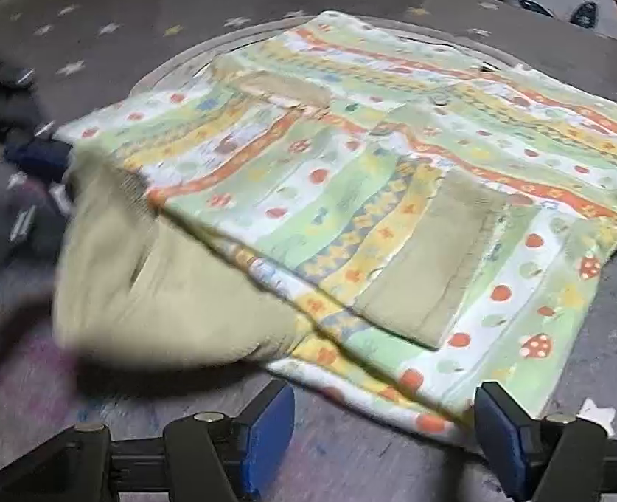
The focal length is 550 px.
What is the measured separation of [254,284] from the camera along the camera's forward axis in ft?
0.69

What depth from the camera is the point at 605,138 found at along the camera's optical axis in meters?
0.32

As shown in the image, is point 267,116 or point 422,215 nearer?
point 422,215

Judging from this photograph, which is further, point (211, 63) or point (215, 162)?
point (211, 63)

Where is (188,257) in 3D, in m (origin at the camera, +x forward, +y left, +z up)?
(0.200, 0.045, -0.002)

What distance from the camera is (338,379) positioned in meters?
0.19

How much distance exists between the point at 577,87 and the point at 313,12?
262mm

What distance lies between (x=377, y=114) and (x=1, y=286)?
0.24 m

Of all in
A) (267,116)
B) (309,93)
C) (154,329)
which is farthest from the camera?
(309,93)

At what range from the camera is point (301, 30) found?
44.6cm

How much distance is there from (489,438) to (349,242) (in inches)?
4.88

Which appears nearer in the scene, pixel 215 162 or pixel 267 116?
pixel 215 162

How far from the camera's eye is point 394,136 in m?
0.31

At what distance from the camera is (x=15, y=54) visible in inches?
17.63

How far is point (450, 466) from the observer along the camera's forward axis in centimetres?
16.5

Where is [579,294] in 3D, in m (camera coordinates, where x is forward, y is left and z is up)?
(0.203, -0.109, -0.018)

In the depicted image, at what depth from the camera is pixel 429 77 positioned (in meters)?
0.40

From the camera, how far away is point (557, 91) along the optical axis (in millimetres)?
381

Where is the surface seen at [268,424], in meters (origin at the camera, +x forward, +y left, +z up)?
(0.114, 0.009, -0.037)

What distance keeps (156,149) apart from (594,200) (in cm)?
23.7

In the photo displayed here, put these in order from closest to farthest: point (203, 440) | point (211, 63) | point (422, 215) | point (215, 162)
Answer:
1. point (203, 440)
2. point (422, 215)
3. point (215, 162)
4. point (211, 63)

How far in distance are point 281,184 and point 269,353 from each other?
8.9 cm

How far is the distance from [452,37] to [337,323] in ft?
1.21
